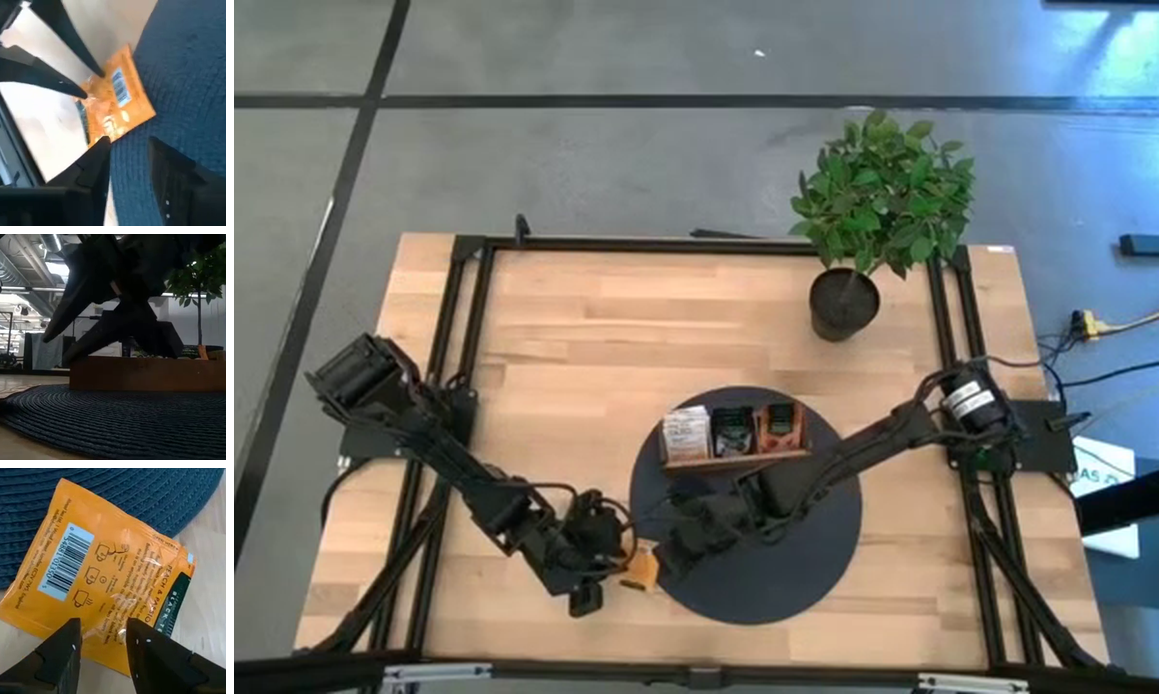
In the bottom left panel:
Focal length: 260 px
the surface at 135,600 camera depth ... 4.5 in
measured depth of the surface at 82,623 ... 4.3 in
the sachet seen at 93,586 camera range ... 4.3 in
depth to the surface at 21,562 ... 4.2 in
